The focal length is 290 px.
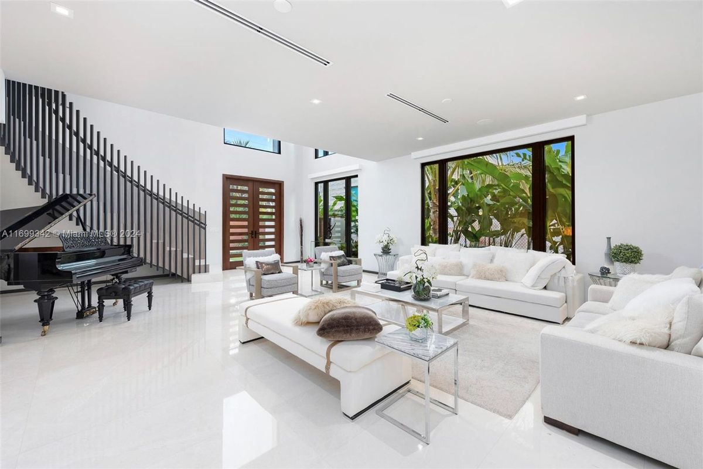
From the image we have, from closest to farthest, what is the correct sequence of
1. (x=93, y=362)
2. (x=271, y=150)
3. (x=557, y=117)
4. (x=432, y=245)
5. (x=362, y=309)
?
(x=362, y=309), (x=93, y=362), (x=557, y=117), (x=432, y=245), (x=271, y=150)

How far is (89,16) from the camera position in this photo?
2.30 meters

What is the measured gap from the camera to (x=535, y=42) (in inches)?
104

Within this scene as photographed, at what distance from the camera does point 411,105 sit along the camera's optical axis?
158 inches

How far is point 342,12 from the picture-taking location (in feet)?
7.41

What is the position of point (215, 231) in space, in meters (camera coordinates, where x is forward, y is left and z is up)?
(7.86, 3.66, 0.07)

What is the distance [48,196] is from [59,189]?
19 cm

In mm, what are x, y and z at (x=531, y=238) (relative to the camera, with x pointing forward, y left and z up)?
(5082, -3131, -76)

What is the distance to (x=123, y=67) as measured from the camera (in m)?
2.99

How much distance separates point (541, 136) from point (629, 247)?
83.3 inches

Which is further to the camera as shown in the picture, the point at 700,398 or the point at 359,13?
the point at 359,13

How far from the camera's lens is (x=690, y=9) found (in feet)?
7.34

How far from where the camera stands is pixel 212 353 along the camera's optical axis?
2.86 metres

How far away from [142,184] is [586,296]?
859cm

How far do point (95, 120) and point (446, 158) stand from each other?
7347 millimetres

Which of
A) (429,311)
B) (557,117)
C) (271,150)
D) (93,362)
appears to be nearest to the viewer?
(93,362)

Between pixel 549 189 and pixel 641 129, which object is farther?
pixel 549 189

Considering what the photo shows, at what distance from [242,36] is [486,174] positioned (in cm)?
471

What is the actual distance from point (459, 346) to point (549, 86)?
3.17 metres

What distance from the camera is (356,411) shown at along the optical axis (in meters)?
1.90

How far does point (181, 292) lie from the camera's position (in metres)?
5.46

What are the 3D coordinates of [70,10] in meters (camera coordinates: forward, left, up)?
(2.24, 2.16, 1.71)

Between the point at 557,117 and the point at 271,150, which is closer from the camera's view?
the point at 557,117
